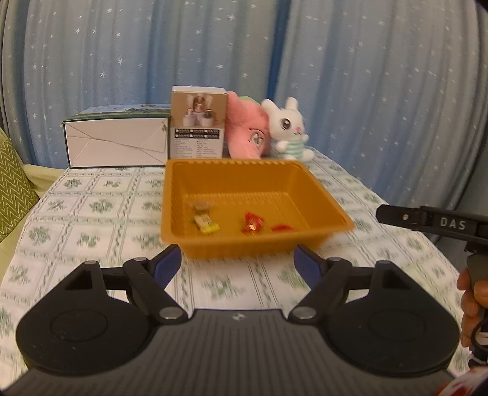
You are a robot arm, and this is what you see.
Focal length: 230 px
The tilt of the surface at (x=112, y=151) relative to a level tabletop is 84 degrees.
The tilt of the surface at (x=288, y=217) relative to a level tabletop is 2 degrees.
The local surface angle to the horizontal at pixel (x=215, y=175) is 79 degrees.
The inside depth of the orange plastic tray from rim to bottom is 6.4 cm.
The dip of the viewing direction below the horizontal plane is 33 degrees.
